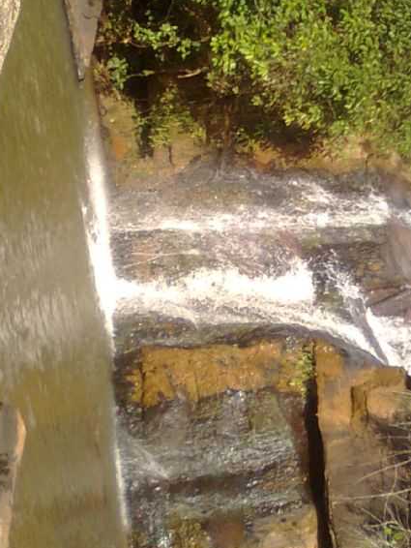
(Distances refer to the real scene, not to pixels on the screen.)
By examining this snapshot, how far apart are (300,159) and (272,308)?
1329 mm

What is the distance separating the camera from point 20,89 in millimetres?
4517

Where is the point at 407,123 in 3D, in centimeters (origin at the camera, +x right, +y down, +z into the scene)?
(167, -125, 620)

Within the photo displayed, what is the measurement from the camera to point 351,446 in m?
5.44

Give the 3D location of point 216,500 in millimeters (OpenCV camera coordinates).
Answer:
(78, 1637, 5522)

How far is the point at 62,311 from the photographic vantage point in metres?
5.02

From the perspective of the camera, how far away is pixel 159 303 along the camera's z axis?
6340 mm

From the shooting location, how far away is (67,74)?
18.4ft

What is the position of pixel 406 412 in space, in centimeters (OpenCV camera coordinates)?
(148, 102, 555)

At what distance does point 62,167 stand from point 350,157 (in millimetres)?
2632

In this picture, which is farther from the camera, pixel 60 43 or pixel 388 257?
pixel 388 257

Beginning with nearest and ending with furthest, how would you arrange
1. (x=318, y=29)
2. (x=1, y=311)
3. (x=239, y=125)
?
(x=1, y=311)
(x=318, y=29)
(x=239, y=125)

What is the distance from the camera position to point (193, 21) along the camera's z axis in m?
5.51

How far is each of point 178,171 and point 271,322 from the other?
5.11 feet

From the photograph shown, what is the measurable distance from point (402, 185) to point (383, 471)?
2.68 m

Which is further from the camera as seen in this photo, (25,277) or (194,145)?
(194,145)

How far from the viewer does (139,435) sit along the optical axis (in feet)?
18.8

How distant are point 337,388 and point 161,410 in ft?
4.38

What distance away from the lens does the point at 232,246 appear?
21.7ft

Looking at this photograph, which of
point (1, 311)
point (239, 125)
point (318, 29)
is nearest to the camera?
point (1, 311)

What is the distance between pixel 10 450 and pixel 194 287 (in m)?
3.12

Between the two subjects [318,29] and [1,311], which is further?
[318,29]

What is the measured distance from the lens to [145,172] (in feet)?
21.7
